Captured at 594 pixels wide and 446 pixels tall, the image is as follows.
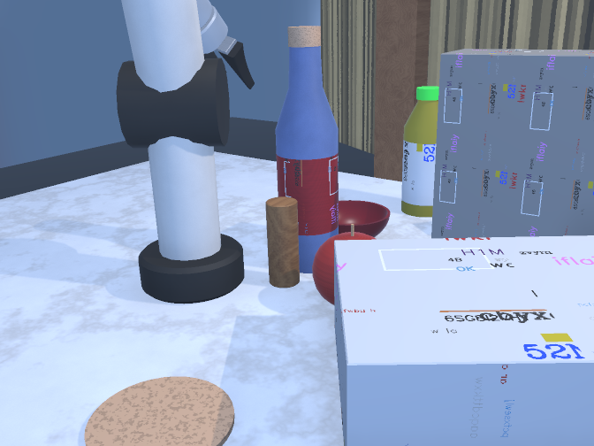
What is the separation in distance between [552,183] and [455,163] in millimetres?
82

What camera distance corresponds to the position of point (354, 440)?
0.316 metres

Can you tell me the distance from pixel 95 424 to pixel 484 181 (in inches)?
14.33

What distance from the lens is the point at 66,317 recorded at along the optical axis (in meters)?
0.515

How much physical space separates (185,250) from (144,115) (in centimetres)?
12.5

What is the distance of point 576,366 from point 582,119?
0.237 metres

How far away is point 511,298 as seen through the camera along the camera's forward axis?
362 mm

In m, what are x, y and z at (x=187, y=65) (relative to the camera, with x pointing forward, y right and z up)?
(0.474, -0.087, 0.126)

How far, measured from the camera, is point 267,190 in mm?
861

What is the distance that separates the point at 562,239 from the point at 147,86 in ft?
1.139

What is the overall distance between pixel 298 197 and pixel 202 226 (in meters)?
0.095

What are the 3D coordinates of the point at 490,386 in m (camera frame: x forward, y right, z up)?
(0.303, 0.098, -0.083)

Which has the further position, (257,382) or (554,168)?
(554,168)

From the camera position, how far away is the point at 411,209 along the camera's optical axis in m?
0.737

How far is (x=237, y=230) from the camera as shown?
70.8 cm

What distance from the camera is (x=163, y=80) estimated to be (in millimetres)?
475

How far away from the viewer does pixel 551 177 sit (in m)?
0.487

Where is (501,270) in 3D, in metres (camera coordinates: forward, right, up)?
(0.400, 0.138, -0.032)

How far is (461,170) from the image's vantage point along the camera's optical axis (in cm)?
52.7
